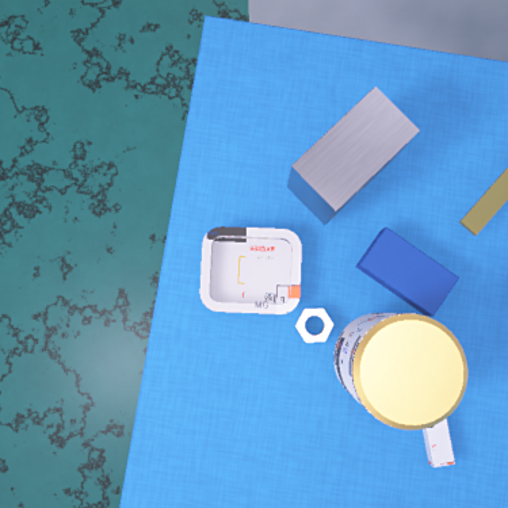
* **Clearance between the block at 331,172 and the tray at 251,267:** 25 mm
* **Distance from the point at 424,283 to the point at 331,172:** 122 mm
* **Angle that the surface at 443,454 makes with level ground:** 0 deg
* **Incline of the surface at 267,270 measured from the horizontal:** 0 deg
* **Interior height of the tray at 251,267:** 12 mm
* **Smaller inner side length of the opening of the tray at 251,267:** 53 mm
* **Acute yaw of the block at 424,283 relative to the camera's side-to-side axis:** 35 deg
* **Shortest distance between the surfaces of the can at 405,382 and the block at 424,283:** 14 mm
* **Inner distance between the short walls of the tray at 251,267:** 65 mm
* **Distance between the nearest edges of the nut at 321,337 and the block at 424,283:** 45 mm
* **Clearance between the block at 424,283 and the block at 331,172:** 35 mm
